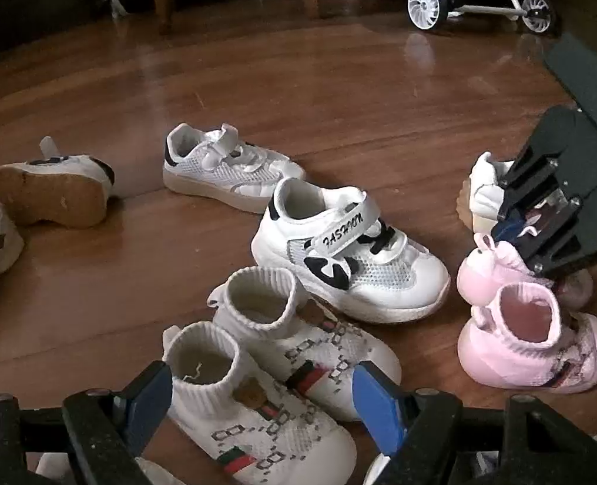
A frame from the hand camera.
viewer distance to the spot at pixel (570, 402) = 27.0 cm
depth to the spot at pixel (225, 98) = 63.9 cm
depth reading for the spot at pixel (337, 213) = 31.4 cm
